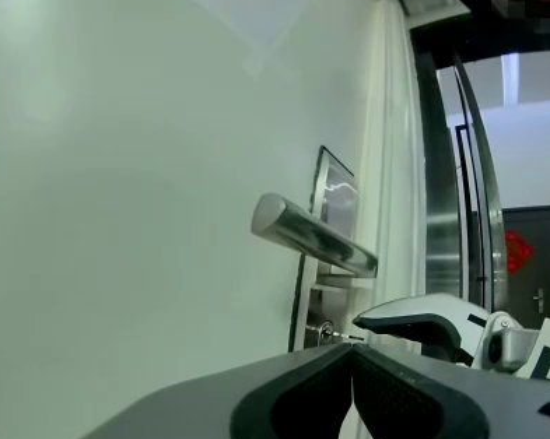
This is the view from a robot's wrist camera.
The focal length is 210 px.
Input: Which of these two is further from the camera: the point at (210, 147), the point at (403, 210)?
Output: the point at (403, 210)
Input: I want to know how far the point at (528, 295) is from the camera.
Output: approximately 44.1 inches
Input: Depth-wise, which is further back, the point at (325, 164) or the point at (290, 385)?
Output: the point at (325, 164)
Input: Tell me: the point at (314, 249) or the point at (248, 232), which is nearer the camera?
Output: the point at (314, 249)
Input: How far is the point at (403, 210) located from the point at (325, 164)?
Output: approximately 5.8 inches
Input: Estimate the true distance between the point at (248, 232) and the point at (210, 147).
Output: approximately 2.6 inches
